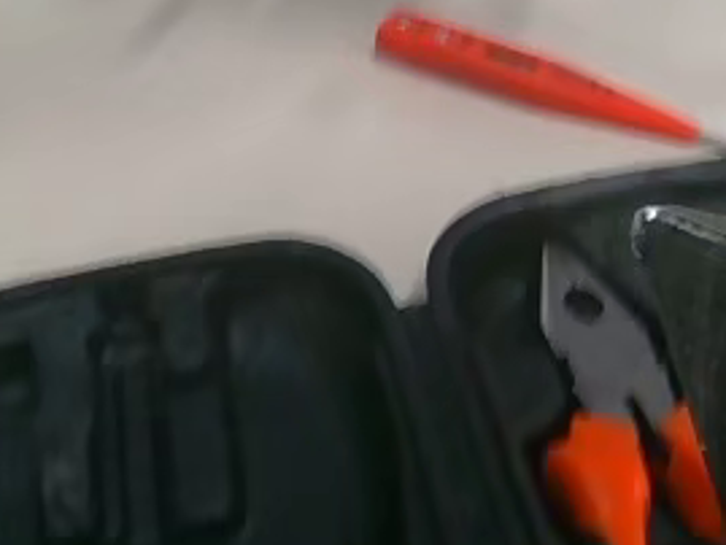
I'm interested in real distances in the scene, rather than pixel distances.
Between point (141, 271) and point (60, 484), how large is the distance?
0.060 metres

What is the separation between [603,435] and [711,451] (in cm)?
13.3

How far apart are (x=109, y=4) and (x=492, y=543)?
0.272 meters

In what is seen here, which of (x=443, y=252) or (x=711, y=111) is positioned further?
(x=711, y=111)

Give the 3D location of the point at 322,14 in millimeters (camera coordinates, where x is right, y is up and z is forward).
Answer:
(-15, 96, 387)

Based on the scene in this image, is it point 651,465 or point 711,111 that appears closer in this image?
point 651,465

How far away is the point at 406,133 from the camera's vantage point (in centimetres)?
34.1

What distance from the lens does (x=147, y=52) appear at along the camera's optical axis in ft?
1.247

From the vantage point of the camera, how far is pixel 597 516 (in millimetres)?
219

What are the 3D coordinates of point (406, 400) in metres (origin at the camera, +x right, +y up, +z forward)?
(0.009, -0.028, 0.247)

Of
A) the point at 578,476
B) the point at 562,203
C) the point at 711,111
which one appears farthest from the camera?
the point at 711,111

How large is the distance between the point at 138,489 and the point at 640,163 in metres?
0.179

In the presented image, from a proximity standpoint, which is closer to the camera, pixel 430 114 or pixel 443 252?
pixel 443 252

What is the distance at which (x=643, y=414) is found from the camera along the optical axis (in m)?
0.234

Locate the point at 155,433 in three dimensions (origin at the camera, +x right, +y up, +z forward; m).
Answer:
(-0.051, -0.039, 0.256)

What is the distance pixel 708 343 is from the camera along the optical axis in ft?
0.318

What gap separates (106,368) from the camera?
269mm

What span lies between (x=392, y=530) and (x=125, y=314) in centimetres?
9.2

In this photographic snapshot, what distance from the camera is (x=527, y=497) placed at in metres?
0.223

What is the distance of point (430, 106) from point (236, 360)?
12.6 cm

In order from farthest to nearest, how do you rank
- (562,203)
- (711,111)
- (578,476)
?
(711,111) → (562,203) → (578,476)

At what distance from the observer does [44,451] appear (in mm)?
254

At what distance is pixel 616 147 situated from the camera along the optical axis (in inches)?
13.15
